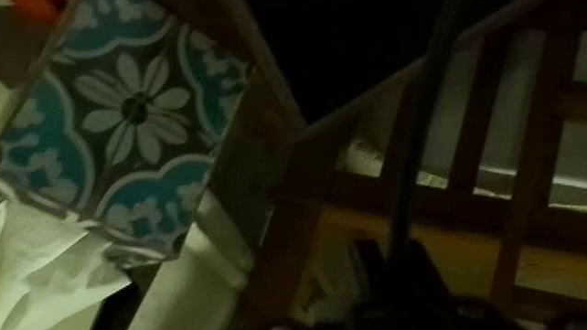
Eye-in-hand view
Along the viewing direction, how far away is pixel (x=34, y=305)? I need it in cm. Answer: 40.1
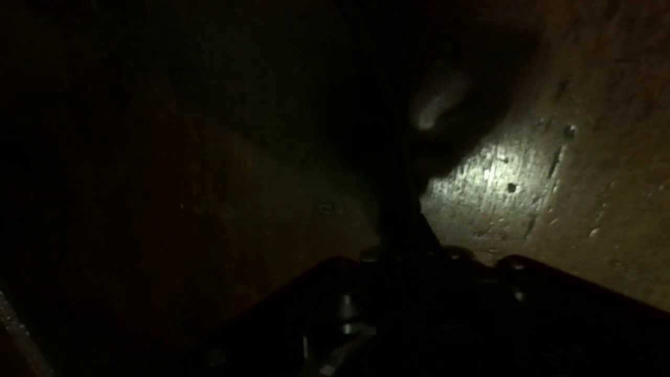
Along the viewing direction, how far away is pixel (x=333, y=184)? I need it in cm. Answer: 16.5
